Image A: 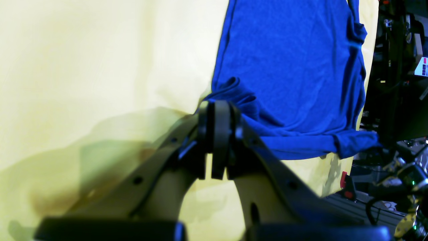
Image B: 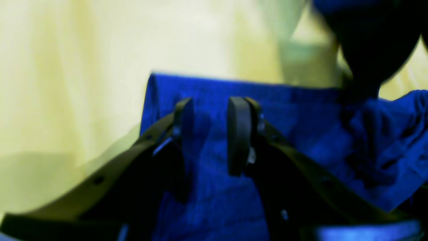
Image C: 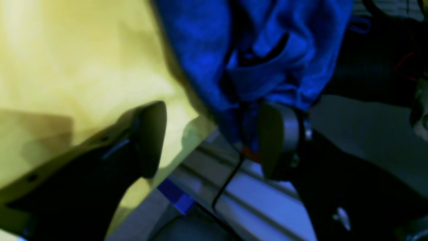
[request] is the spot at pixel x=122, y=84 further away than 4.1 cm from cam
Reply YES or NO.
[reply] YES
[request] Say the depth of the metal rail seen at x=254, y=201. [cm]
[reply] Around 15.8 cm
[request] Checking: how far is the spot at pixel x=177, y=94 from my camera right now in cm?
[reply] Around 11.5 cm
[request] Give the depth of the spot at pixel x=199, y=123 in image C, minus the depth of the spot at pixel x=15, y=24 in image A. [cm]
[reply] 5.7 cm
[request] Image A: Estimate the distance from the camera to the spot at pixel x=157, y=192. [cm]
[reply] Around 6.2 cm
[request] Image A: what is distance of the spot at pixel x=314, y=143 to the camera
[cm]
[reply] Around 31.4 cm
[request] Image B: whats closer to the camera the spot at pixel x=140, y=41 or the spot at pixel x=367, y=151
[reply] The spot at pixel x=140, y=41
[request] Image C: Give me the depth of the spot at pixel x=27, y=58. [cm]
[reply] Around 6.3 cm
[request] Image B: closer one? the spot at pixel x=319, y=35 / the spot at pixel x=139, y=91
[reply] The spot at pixel x=139, y=91
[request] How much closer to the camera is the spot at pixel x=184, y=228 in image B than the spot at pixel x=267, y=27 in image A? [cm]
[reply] 6.2 cm
